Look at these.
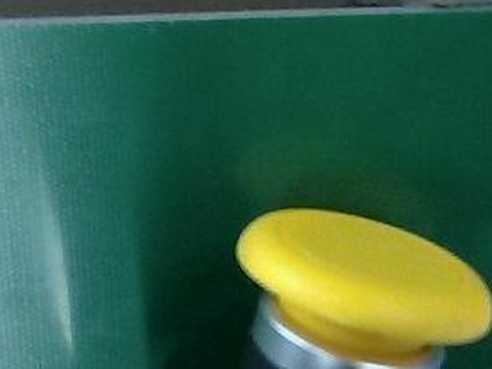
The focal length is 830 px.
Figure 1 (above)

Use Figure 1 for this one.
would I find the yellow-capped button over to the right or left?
Right.
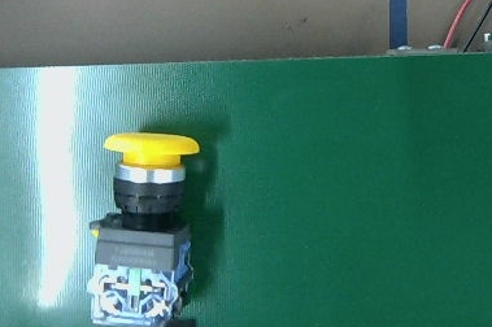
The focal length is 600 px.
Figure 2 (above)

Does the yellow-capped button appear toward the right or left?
Left.
